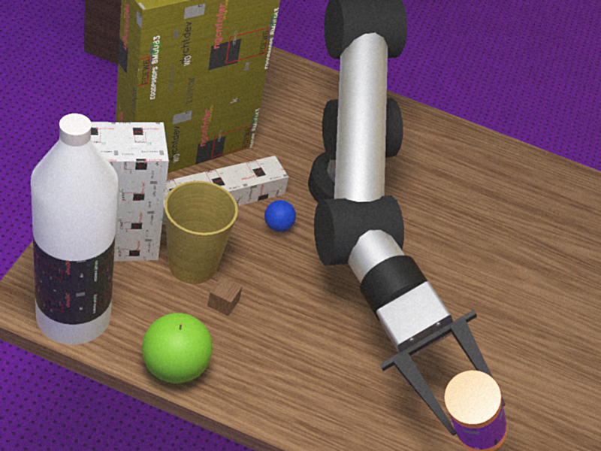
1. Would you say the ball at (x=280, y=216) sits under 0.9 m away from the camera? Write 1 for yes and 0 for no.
0
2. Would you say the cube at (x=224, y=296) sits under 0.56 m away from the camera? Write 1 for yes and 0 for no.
0
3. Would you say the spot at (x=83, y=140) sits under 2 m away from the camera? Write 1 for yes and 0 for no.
1
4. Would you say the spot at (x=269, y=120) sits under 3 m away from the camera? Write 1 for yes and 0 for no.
1
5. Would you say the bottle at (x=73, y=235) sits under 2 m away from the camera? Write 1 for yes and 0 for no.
1
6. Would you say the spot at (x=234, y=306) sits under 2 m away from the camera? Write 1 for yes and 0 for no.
1
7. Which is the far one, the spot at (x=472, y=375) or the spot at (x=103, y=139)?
The spot at (x=103, y=139)
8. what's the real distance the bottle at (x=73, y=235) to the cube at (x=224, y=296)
0.250 m
